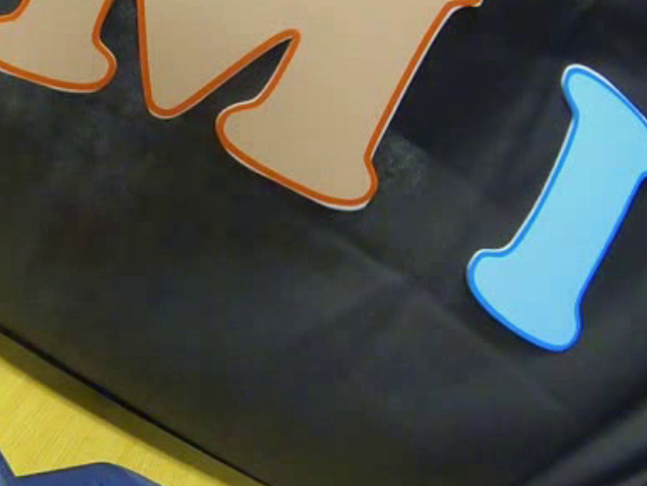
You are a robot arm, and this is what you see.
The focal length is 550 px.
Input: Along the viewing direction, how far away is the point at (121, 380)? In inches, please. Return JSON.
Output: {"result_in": 21.7}
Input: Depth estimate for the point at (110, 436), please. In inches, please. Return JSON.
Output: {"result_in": 20.5}
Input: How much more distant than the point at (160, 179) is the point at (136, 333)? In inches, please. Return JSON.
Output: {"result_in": 2.7}
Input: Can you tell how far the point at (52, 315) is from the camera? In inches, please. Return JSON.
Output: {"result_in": 20.3}
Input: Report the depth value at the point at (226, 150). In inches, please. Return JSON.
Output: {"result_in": 17.5}
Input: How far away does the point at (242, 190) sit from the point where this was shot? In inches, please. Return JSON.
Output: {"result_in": 18.2}
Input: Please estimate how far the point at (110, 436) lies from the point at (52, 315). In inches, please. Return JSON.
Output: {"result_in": 6.6}
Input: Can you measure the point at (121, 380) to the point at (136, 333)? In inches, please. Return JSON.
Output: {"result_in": 3.1}
